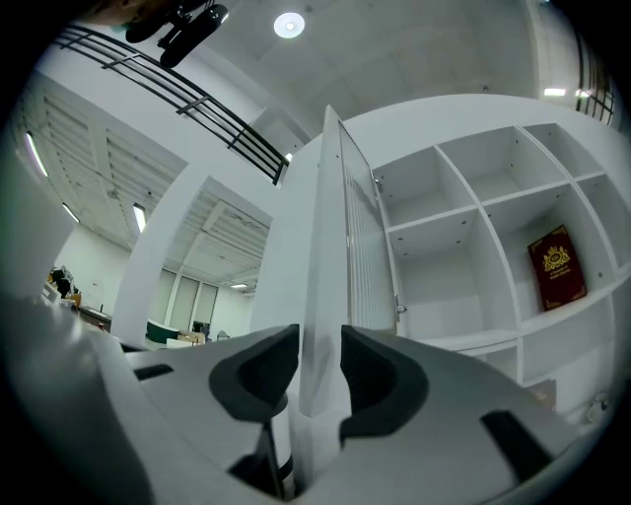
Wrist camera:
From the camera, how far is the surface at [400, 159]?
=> around 49.5 cm
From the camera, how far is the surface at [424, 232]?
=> around 39.6 cm
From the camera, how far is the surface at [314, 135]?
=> around 336.9 cm
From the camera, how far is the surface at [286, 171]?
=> around 228.8 cm
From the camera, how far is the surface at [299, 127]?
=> around 297.9 cm
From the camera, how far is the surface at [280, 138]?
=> around 337.3 cm
